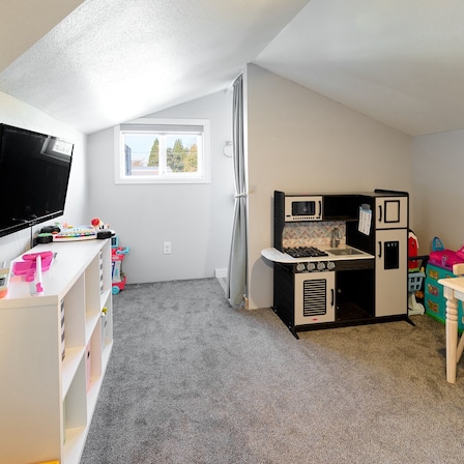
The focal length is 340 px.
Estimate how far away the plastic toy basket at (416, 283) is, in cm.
335.5
